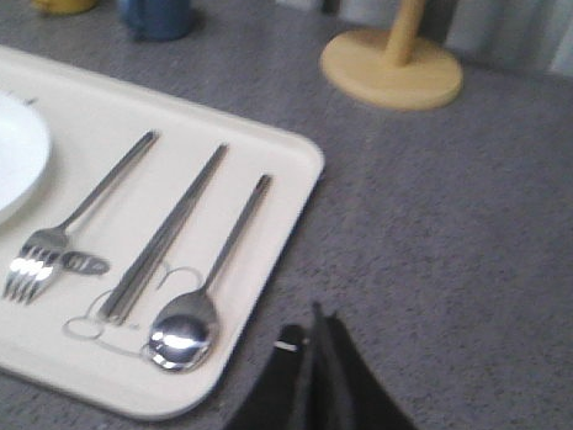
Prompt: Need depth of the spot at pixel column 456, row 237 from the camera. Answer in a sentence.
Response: The spot at pixel column 456, row 237 has a depth from the camera of 45.6 cm.

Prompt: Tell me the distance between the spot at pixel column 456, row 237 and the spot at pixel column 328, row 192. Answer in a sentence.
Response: The straight-line distance between the spot at pixel column 456, row 237 and the spot at pixel column 328, row 192 is 10.4 cm.

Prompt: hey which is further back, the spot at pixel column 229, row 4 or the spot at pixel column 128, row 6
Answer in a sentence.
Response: Between the spot at pixel column 229, row 4 and the spot at pixel column 128, row 6, the one lying at greater depth is the spot at pixel column 229, row 4.

